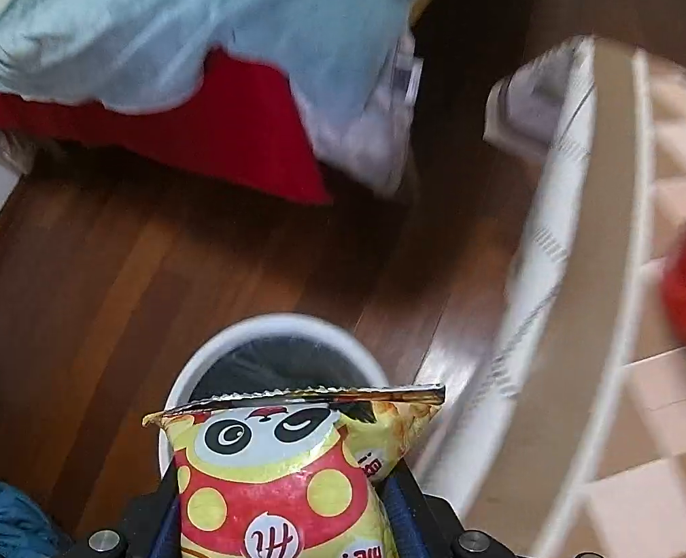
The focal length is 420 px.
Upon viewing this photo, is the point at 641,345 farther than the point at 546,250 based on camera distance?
No

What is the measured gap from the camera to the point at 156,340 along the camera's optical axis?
2.638ft

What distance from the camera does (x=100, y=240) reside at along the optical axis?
1008 millimetres

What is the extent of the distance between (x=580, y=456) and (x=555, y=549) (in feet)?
0.14

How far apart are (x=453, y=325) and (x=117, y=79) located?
651 mm

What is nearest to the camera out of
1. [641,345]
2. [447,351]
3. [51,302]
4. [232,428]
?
[232,428]

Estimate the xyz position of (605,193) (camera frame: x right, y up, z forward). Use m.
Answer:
(0.155, 0.057, 0.211)

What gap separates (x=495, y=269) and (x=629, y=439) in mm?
550

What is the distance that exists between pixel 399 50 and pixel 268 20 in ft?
0.47

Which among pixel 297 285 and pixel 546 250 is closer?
pixel 546 250

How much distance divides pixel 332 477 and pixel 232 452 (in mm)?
24

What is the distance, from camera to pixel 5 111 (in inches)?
36.44

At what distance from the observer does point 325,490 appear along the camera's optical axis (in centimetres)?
8.0

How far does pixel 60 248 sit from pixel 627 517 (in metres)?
1.36

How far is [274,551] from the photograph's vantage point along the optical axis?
0.229 ft

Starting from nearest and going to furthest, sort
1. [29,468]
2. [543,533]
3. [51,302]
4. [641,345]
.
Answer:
[543,533] → [641,345] → [29,468] → [51,302]

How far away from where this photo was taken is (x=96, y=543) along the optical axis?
5.8cm

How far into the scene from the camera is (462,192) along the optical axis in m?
0.77

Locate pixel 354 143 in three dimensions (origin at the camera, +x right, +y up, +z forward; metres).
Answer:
(0.018, 0.176, 0.529)

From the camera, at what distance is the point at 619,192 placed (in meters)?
0.21

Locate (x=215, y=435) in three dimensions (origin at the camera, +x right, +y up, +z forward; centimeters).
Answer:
(-3.0, -3.7, 9.2)

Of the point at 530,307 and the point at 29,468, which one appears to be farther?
the point at 29,468

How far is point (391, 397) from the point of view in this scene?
107mm
